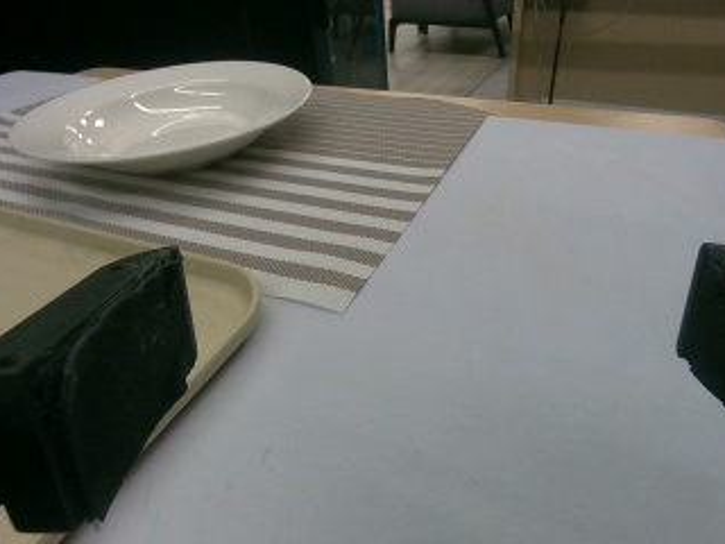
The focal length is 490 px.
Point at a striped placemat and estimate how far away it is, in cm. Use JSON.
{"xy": [300, 209], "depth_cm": 30.3}
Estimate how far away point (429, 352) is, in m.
0.205
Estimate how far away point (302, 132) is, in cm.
40.5
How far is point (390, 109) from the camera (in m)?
0.439
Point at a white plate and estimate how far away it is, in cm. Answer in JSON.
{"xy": [159, 121], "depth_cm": 41.6}
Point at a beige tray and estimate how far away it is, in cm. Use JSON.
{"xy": [5, 257], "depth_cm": 27.0}
